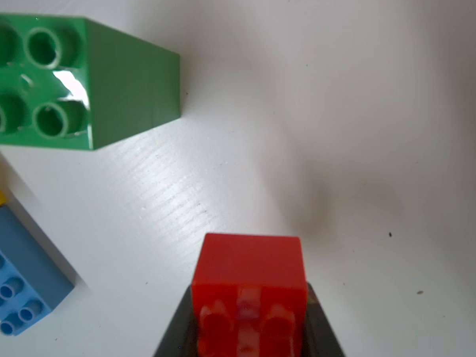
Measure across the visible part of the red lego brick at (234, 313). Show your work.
Actual span ≈ 3.2 cm
Endpoints: (194, 313), (304, 313)
Span in pixels = 304 - 194 = 110 px
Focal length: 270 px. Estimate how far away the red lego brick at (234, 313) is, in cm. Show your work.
Depth = focal length · actual span / span in pixels = 270 · 3.2 / 110 = 7.9 cm
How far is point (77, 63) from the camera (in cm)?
7.0
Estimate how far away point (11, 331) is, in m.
0.154
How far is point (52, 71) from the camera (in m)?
0.071
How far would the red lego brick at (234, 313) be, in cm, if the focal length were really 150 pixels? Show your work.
Depth = focal length · actual span / span in pixels = 150 · 3.2 / 110 = 4.4 cm
